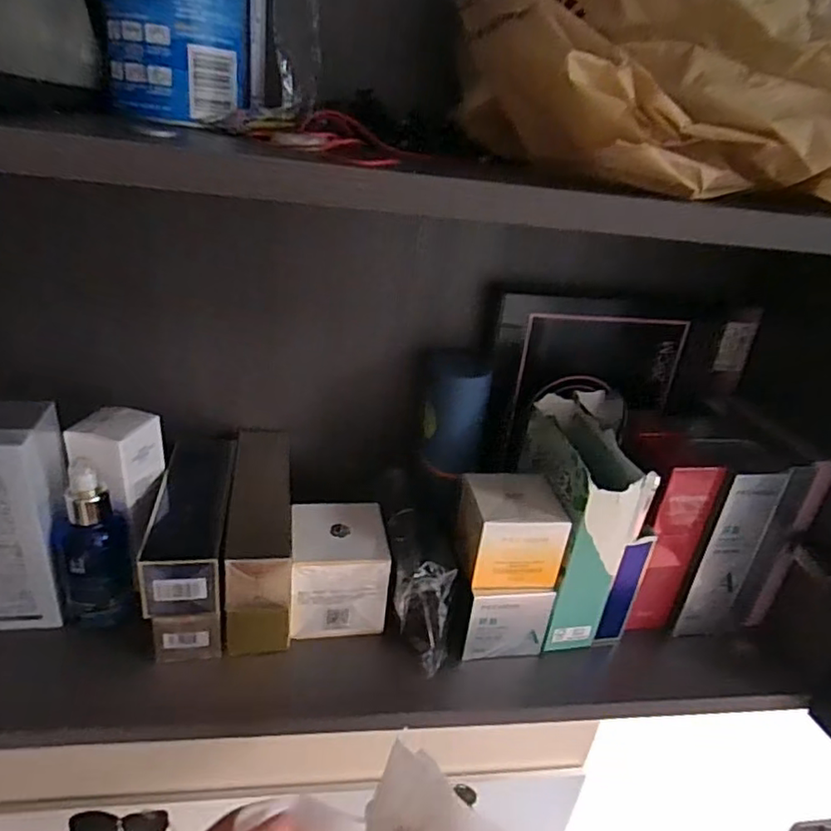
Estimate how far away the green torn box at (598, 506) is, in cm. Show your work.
Endpoints: (554, 393), (587, 646)
Actual span ≈ 22.0 cm
Span in the image = √((587 − 554)² + (646 − 393)²) = 255 px
Focal length ≈ 610 px
Depth = focal length × actual span ÷ span in the image = 610 × 22.0 ÷ 255 = 52.6 cm
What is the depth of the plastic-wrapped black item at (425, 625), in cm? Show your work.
Endpoints: (441, 564), (427, 676)
Actual span ≈ 8.6 cm
Span in the image = √((441 − 427)² + (676 − 564)²) = 113 px
Depth = focal length × actual span ÷ span in the image = 610 × 8.6 ÷ 113 = 46.4 cm
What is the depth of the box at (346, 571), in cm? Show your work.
Endpoints: (338, 503), (338, 637)
Actual span ≈ 11.2 cm
Span in the image = 637 − 503 = 134 px
Depth = focal length × actual span ÷ span in the image = 610 × 11.2 ÷ 134 = 51.0 cm
